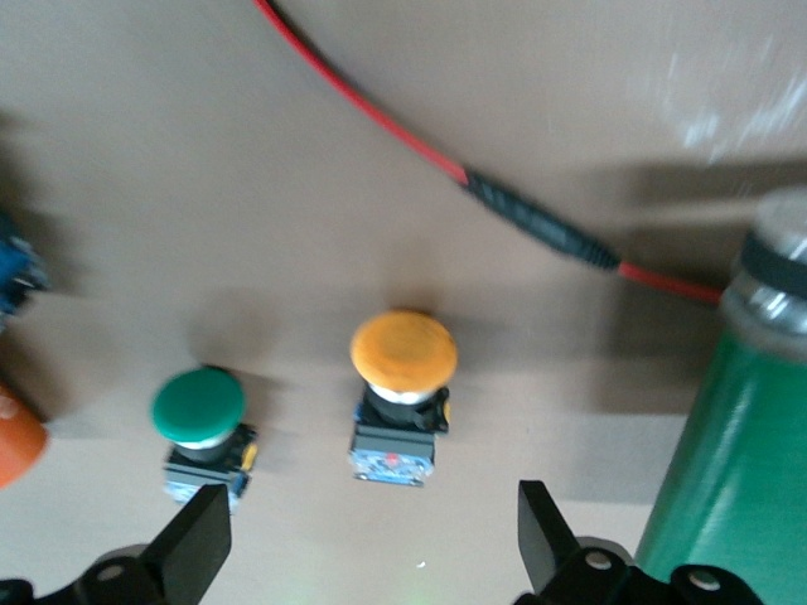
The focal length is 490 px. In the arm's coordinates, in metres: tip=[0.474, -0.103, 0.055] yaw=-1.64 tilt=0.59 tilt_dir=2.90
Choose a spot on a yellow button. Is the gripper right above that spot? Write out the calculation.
Yellow button: at (401, 352)
Spot straight below the gripper: (390, 413)
Error right in the picture ≈ 0.004 m
Error up in the picture ≈ 0.027 m
Picture right, in the arm's axes = (cos(yaw), sin(yaw)) = (cos(-1.64), sin(-1.64)) = (-0.069, -0.998)
Picture up, in the arm's axes = (-sin(yaw), cos(yaw)) = (0.998, -0.069)
Move = error right × picture right + error up × picture up = 0.004 × (-0.069, -0.998) + 0.027 × (0.998, -0.069) = (0.027, -0.006) m
New position = tip + move = (0.474, -0.103) + (0.027, -0.006) = (0.501, -0.109) m
Distance to move = √(0.027² + (-0.006)²) = 0.028 m
Lined up (within 0.02 m)? 0.028 ≥ 0.02, so no
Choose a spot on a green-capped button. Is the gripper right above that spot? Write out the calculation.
Green-capped button: at (199, 403)
Spot straight below the gripper: (390, 413)
Error right in the picture ≈ -0.086 m
Error up in the picture ≈ -0.014 m (as if seen from straight overhead; perspective puts the point's pixel above the landing spot)
Picture right, in the arm's axes = (cos(yaw), sin(yaw)) = (cos(-1.64), sin(-1.64)) = (-0.069, -0.998)
Picture up, in the arm's axes = (-sin(yaw), cos(yaw)) = (0.998, -0.069)
Move = error right × picture right + error up × picture up = -0.086 × (-0.069, -0.998) + (-0.014) × (0.998, -0.069) = (-0.008, 0.087) m
New position = tip + move = (0.474, -0.103) + (-0.008, 0.087) = (0.466, -0.016) m
Distance to move = √((-0.008)² + 0.087²) = 0.087 m
Lined up (within 0.02 m)? 0.087 ≥ 0.02, so no
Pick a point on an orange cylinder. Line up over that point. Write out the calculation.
Orange cylinder: at (23, 435)
Spot straight below the gripper: (390, 413)
Error right in the picture ≈ -0.191 m
Error up in the picture ≈ -0.049 m
Picture right, in the arm's axes = (cos(yaw), sin(yaw)) = (cos(-1.64), sin(-1.64)) = (-0.069, -0.998)
Picture up, in the arm's axes = (-sin(yaw), cos(yaw)) = (0.998, -0.069)
Move = error right × picture right + error up × picture up = -0.191 × (-0.069, -0.998) + (-0.049) × (0.998, -0.069) = (-0.036, 0.194) m
New position = tip + move = (0.474, -0.103) + (-0.036, 0.194) = (0.438, 0.091) m
Distance to move = √((-0.036)² + 0.194²) = 0.197 m
Already lined up (within 0.02 m)? 0.197 ≥ 0.02, so no
